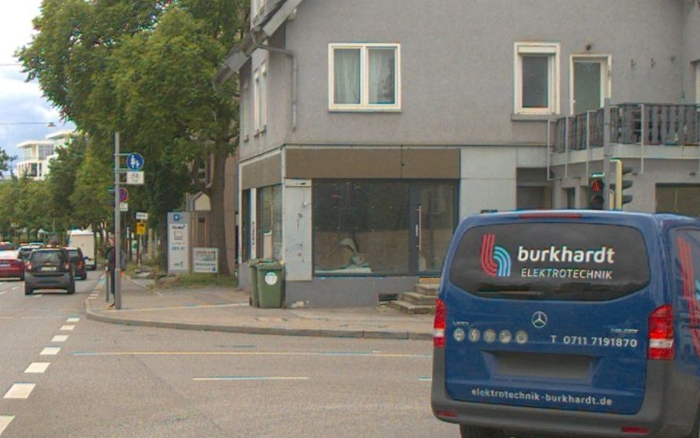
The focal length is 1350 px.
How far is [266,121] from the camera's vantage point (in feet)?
119

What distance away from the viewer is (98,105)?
47.2 meters

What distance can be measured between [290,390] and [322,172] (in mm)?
16288

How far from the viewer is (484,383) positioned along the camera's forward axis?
9.81 meters

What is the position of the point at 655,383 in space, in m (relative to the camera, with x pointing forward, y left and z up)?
(9.28, -2.01, -1.05)

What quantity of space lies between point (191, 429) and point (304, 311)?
18231mm

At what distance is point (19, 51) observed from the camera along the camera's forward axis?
49784mm

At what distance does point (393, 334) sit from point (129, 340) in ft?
15.6

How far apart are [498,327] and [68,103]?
137ft

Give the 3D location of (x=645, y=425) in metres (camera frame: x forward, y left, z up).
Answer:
(9.20, -1.94, -1.30)

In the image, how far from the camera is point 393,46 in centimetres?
3177

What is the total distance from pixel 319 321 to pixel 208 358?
7.41 metres

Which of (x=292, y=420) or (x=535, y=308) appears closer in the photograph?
(x=535, y=308)

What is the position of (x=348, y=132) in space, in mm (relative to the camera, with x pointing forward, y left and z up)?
(31580, 42, 1904)

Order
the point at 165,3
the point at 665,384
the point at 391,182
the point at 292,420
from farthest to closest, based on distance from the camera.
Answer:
the point at 165,3 → the point at 391,182 → the point at 292,420 → the point at 665,384

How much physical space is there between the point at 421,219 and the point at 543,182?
10.1 feet

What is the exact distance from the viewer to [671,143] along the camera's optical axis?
27888 millimetres

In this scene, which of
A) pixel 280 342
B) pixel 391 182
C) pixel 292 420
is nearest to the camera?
pixel 292 420

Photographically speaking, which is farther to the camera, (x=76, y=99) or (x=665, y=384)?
(x=76, y=99)

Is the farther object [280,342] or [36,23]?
[36,23]

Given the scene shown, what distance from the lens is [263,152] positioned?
36.6 m

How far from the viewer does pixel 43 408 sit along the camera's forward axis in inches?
503

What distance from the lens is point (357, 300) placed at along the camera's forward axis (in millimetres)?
31601
